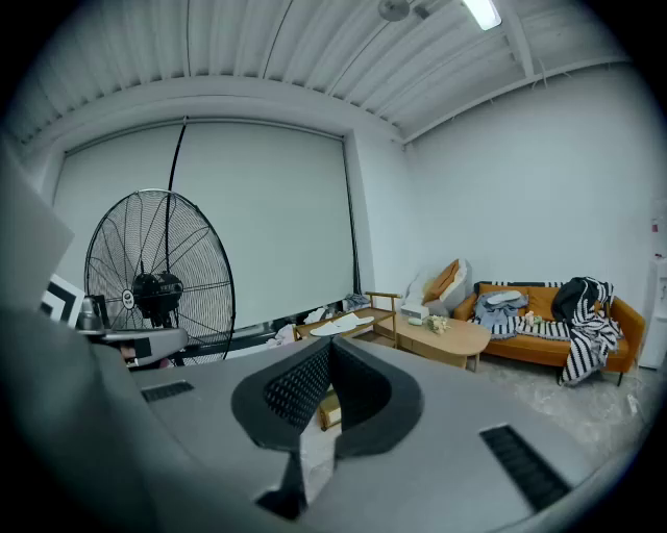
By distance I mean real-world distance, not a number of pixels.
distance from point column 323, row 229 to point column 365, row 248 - 46.9 centimeters
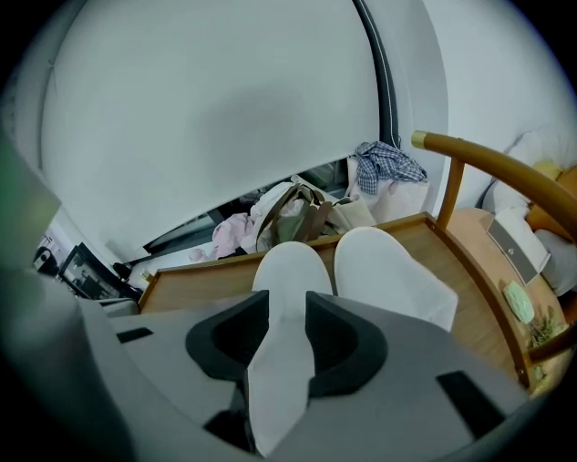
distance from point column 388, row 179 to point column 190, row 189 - 78.1 centimeters
